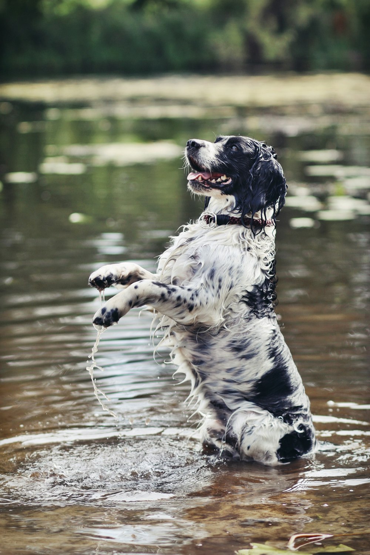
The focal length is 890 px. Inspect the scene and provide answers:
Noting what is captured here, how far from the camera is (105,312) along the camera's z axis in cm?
491

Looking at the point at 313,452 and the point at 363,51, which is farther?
the point at 363,51

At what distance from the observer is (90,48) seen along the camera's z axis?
42.4 m

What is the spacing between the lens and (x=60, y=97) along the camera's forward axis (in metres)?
31.2

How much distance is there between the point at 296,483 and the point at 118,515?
3.54 feet

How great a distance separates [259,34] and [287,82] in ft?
33.0

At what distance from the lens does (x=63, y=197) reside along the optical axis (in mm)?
14008

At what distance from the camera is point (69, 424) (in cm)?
596

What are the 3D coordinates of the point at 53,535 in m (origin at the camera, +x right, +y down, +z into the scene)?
(-0.62, 1.22, 4.22)

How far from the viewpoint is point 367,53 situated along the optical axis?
41844 mm

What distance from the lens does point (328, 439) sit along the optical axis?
5730 millimetres

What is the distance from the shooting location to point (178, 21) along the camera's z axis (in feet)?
142

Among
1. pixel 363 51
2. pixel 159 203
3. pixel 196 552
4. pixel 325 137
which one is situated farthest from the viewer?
pixel 363 51

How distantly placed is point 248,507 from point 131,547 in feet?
2.53

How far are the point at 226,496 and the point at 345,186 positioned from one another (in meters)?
9.96

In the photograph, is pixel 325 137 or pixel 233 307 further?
pixel 325 137

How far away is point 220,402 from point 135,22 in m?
40.2

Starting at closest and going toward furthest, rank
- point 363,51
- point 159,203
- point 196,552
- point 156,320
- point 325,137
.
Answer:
point 196,552 → point 156,320 → point 159,203 → point 325,137 → point 363,51

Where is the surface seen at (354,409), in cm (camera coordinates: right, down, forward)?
(117, 91, 614)

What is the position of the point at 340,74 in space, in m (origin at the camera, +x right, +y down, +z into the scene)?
(6.18, -8.08, 35.56)

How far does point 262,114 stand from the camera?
24.6m

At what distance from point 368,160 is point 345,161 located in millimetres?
434

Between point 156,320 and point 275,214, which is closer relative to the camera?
point 275,214
